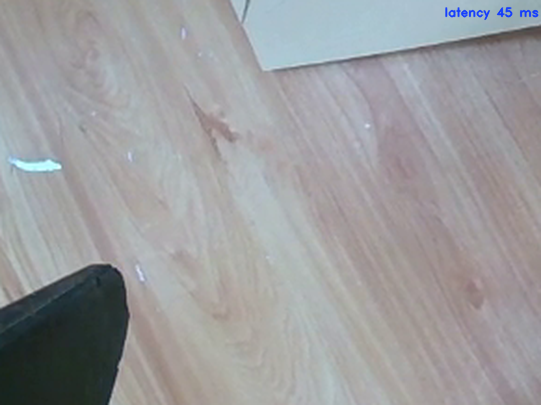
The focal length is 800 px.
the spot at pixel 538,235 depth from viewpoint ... 9 in.
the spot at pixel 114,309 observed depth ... 6 in.
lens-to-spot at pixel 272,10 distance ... 11 in.
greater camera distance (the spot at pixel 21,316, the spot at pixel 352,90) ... The spot at pixel 352,90.
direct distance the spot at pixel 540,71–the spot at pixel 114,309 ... 6 in.
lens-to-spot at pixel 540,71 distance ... 9 in.
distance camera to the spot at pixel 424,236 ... 10 in.
